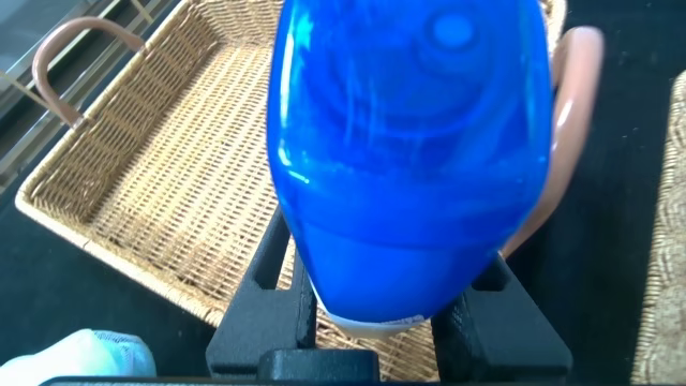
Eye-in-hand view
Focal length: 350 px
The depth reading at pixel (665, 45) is 10.6 in.
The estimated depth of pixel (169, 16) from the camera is 15.7 in.
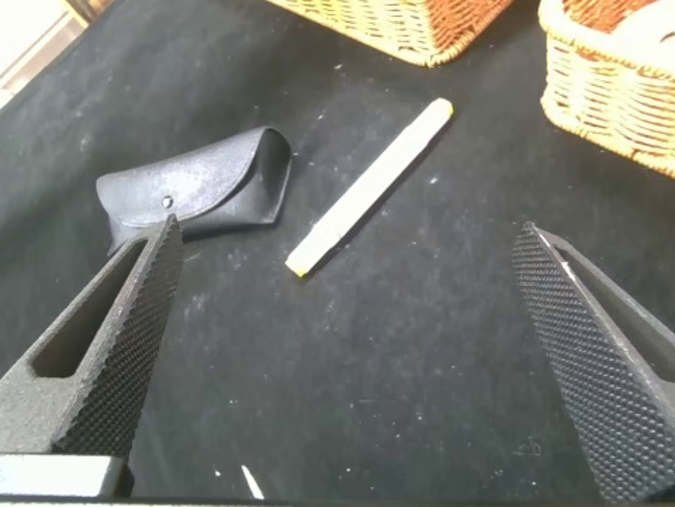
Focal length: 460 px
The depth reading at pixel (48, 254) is 16.8 in.
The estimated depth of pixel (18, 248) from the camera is 17.8 in.
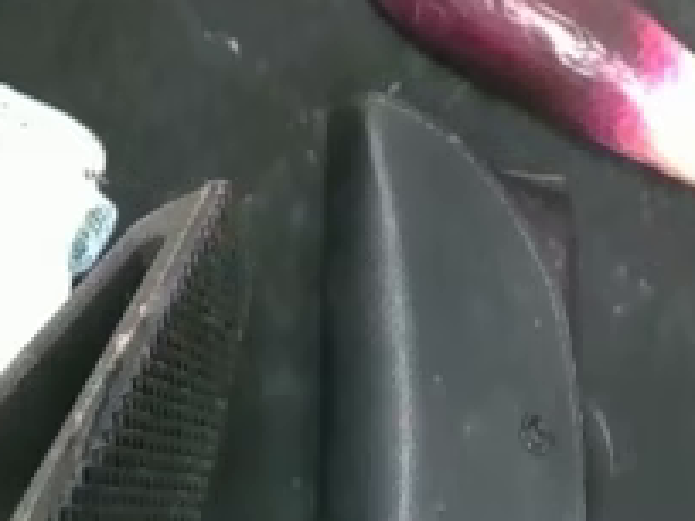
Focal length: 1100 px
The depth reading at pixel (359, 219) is 11.0 in.
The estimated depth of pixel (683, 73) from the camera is 12.3 in.
